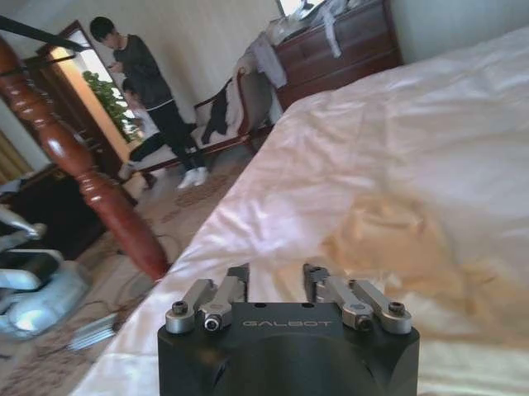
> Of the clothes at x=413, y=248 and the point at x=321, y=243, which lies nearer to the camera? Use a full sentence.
The clothes at x=413, y=248 and the point at x=321, y=243 differ in depth, and the closer of them is the clothes at x=413, y=248.
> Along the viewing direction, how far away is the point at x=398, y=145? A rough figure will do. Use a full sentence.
The camera sees the point at x=398, y=145 at a depth of 81 centimetres.
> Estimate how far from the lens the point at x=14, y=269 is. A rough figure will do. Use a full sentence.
From the lens, the point at x=14, y=269 is about 202 centimetres away.
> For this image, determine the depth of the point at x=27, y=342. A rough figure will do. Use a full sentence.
From where the picture was taken, the point at x=27, y=342 is about 212 centimetres away.
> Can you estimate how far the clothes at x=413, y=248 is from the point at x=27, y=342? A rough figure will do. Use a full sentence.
The distance of the point at x=27, y=342 from the clothes at x=413, y=248 is about 256 centimetres.
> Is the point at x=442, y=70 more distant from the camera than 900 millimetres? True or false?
True.
